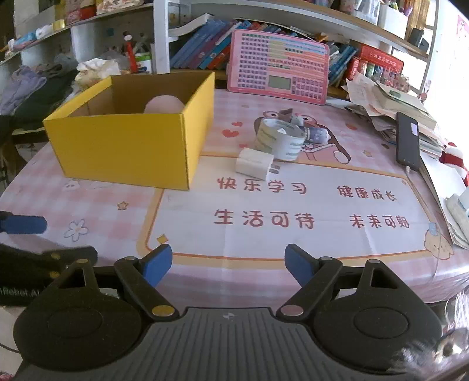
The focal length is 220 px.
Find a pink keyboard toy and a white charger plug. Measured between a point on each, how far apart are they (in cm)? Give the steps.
Pink keyboard toy: pixel (278, 65), depth ~ 57.4 cm
White charger plug: pixel (254, 163), depth ~ 32.3 cm
Difference in the image plane ~ 37.0 cm
Depth difference = 57.4 - 32.3 = 25.1 cm
Straight-line distance = sqrt(difference in the image plane**2 + depth difference**2) = sqrt(37.0**2 + 25.1**2) = 44.7 cm
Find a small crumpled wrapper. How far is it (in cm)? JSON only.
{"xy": [317, 135], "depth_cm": 40.8}
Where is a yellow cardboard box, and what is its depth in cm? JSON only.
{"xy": [126, 146], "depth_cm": 26.1}
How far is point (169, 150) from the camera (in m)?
0.261
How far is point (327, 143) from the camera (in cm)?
43.8
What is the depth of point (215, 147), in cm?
39.3
